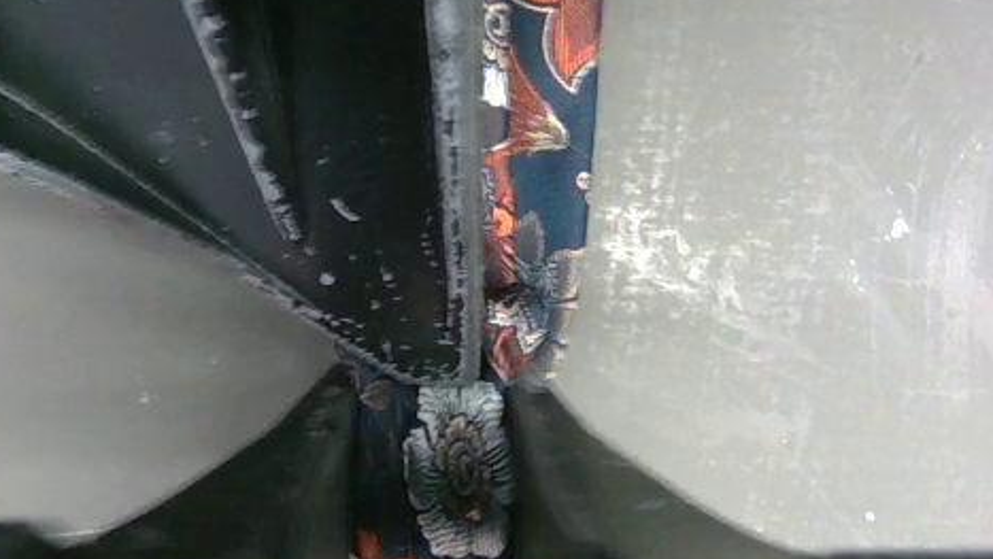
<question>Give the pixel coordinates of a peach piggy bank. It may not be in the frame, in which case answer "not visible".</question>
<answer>not visible</answer>
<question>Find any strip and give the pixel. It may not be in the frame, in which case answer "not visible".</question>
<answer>(545, 1)</answer>
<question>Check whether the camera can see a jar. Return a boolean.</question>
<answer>False</answer>
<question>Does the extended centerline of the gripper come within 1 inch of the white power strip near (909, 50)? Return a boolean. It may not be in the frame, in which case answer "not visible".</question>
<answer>not visible</answer>
